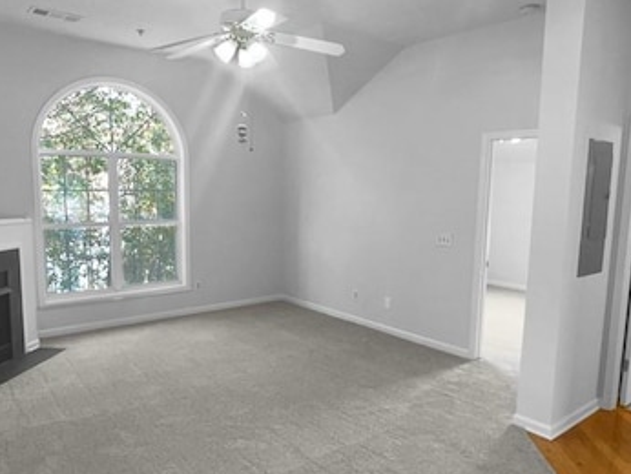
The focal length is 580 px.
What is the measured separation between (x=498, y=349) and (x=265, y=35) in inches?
141

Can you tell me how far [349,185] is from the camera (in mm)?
6487

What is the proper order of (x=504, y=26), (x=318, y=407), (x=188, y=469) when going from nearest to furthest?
(x=188, y=469) → (x=318, y=407) → (x=504, y=26)

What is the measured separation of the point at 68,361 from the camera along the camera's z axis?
16.3ft

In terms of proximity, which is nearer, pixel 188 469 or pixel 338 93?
pixel 188 469

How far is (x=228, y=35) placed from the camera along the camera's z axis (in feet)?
12.6

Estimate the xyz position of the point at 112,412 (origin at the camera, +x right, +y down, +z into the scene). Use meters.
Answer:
(-1.39, 1.21, 3.85)

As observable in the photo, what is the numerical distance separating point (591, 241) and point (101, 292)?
190 inches

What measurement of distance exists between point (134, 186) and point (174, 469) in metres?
4.05

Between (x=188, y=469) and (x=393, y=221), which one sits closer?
(x=188, y=469)

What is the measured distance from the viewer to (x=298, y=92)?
6489 mm

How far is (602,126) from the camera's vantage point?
12.2ft

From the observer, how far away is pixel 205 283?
6.95m

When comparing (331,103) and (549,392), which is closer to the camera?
(549,392)

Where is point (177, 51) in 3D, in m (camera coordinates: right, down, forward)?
(-1.00, -1.32, 4.38)

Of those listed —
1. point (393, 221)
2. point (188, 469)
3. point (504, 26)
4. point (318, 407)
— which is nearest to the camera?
point (188, 469)

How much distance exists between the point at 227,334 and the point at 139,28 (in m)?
2.99

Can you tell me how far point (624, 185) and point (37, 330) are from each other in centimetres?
523

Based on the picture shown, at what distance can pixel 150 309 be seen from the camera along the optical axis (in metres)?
6.54

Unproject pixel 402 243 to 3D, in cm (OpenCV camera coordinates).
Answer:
(88, 8, 591)

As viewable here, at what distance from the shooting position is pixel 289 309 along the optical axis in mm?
7141

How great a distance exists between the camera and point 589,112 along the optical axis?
141 inches

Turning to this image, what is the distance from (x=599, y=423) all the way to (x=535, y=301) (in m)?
1.03
